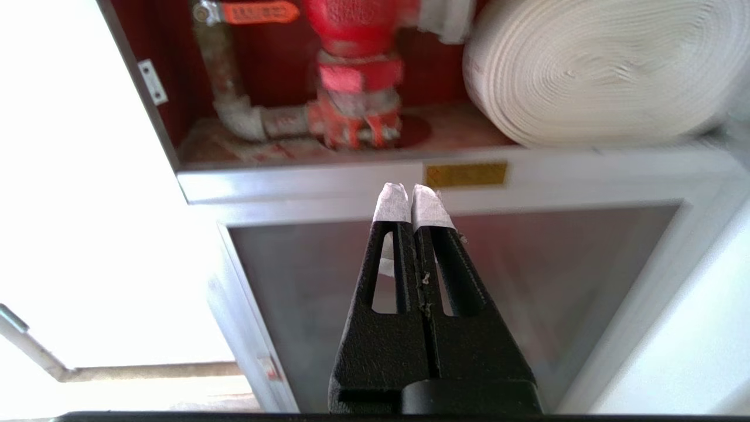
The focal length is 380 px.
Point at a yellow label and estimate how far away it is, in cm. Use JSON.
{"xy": [465, 174], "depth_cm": 41.5}
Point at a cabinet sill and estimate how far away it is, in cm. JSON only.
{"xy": [293, 181], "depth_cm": 41.7}
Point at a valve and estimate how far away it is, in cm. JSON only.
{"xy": [357, 23], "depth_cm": 35.4}
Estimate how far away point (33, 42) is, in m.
0.522
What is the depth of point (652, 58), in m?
0.380
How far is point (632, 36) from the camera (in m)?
0.368
